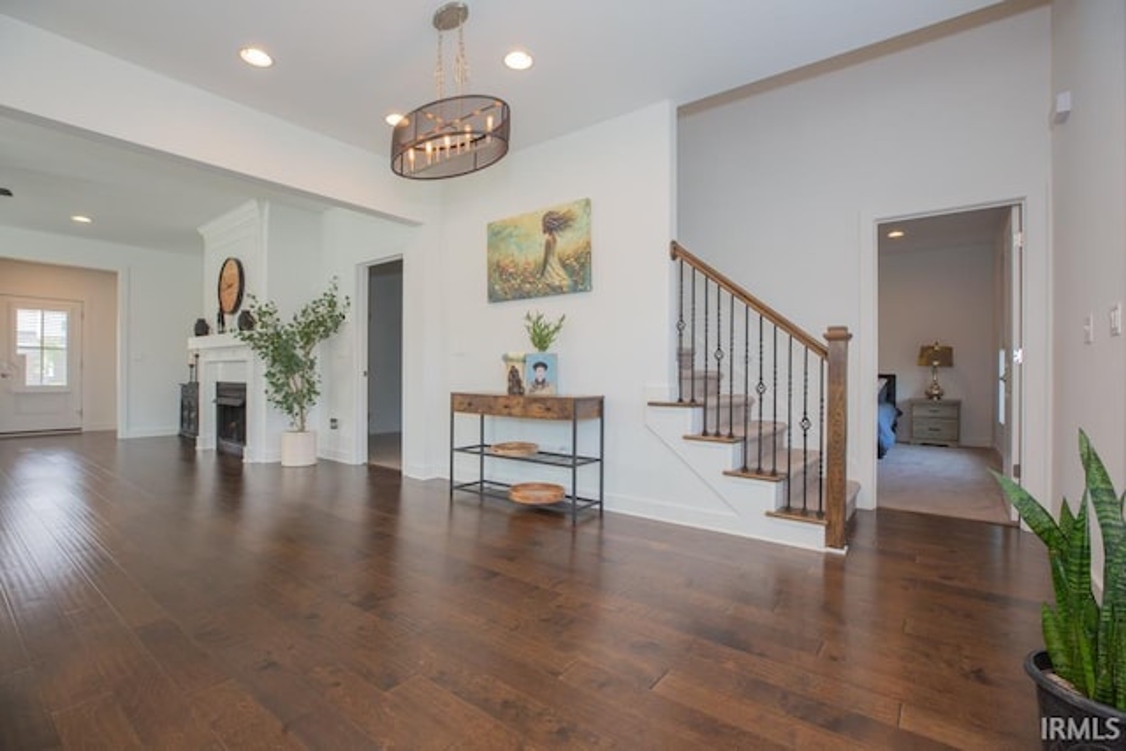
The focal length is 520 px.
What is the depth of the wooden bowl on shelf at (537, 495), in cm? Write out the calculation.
Edge pixels: (508, 494), (565, 494)
Real size ≈ 39.5 cm
Apparent size = 565 - 508 = 57 px
Distance from the camera = focal length * real size / apparent size = 520 * 39.5 / 57 = 360.4 cm
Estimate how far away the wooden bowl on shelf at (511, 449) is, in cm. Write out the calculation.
Edge pixels: (489, 448), (538, 448)
Real size ≈ 35.2 cm
Apparent size = 538 - 489 = 49 px
Distance from the camera = focal length * real size / apparent size = 520 * 35.2 / 49 = 373.6 cm
